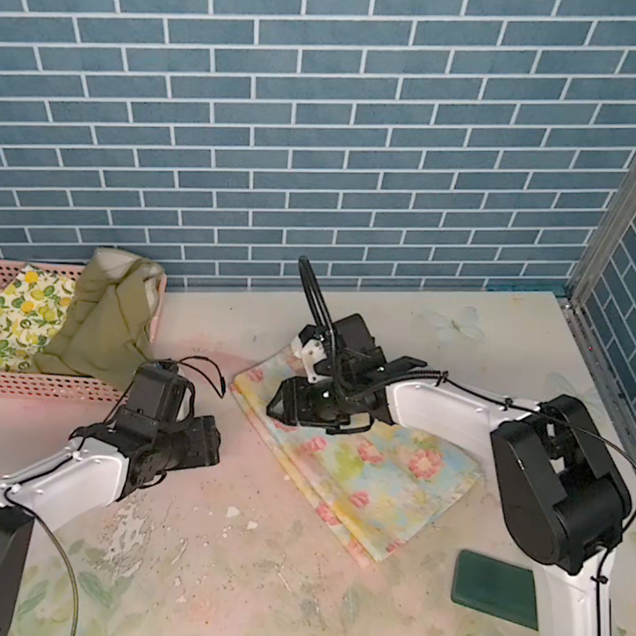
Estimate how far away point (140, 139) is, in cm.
102.9
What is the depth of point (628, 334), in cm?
113.2
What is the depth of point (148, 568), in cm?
89.9
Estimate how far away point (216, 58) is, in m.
0.932
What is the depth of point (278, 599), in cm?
87.3
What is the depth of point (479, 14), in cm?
88.7
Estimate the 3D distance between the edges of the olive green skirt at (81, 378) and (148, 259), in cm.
24.2
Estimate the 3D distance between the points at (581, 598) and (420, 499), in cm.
37.0
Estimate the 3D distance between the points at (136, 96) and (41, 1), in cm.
17.7
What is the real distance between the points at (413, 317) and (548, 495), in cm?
68.9
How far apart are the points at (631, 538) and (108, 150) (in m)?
0.984
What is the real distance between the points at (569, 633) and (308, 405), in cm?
41.6
